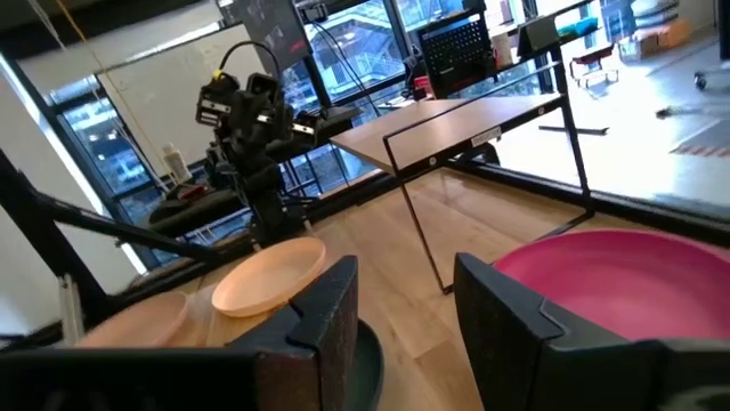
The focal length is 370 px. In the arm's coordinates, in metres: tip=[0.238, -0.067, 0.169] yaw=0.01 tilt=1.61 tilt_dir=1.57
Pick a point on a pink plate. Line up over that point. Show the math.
Pink plate: pixel (642, 281)
Where the gripper would land: below the picture
Offset right in the picture ≈ 0.164 m
Offset up in the picture ≈ 0.172 m
Picture right, in the arm's axes = (cos(yaw), sin(yaw)) = (cos(0.01), sin(0.01)) = (1.000, 0.010)
Picture up, in the arm's axes = (-sin(yaw), cos(yaw)) = (-0.010, 1.000)
Move = offset right * picture right + offset up * picture up = 0.164 * (1.000, 0.010) + 0.172 * (-0.010, 1.000) = (0.162, 0.174) m
Target = tip + move = (0.238, -0.067) + (0.162, 0.174) = (0.400, 0.107) m
Length of the move = sqrt(0.162^2 + 0.174^2) = 0.238 m
Already lined up (within 0.02 m)? 0.238 >= 0.02, so no
